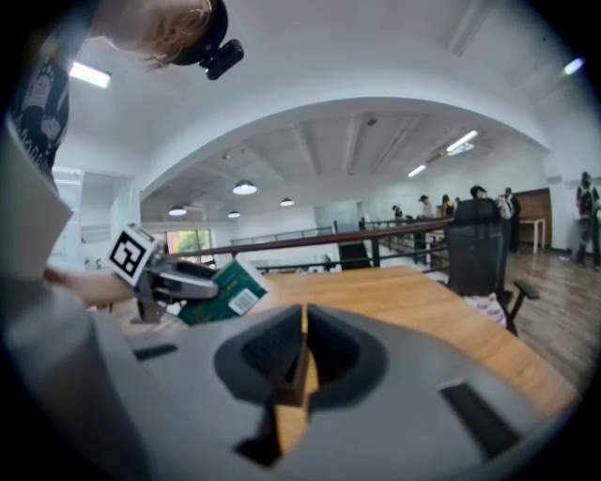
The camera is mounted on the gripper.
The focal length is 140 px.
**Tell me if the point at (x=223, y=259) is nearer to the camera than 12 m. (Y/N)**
Y

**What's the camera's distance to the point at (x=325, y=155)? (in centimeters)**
Maybe 465.9 cm.

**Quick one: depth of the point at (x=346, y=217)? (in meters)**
Approximately 6.334 m.

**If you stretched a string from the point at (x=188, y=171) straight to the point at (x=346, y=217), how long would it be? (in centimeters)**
Straight line: 656.9 cm.

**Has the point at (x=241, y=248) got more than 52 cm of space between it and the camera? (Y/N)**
Y

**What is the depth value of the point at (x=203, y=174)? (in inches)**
That's 165.0 in.

